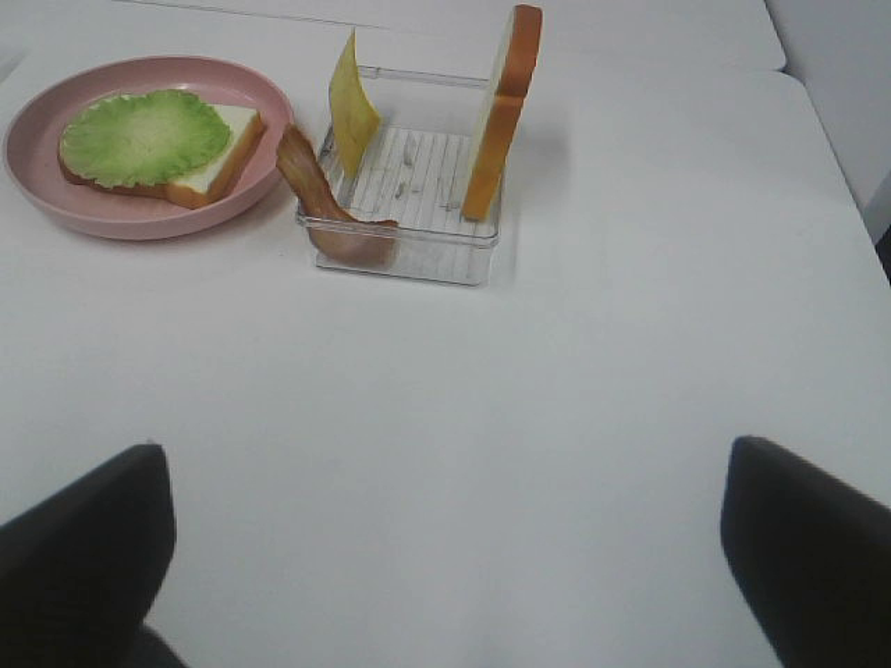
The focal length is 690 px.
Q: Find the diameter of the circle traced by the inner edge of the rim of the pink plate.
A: Approximately 19 cm.
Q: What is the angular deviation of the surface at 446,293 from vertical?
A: Approximately 90 deg.
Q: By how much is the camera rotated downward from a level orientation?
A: Approximately 51 deg.
